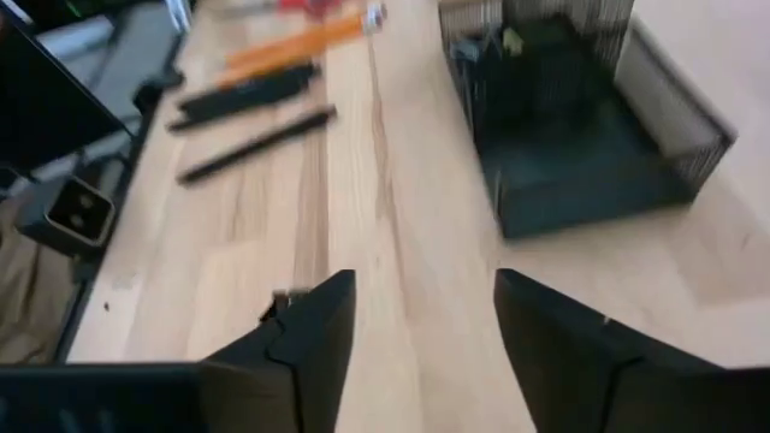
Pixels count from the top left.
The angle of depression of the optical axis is 54 deg.
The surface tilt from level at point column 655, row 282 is 0 deg.
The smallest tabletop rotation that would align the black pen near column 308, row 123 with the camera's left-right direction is 20 deg.
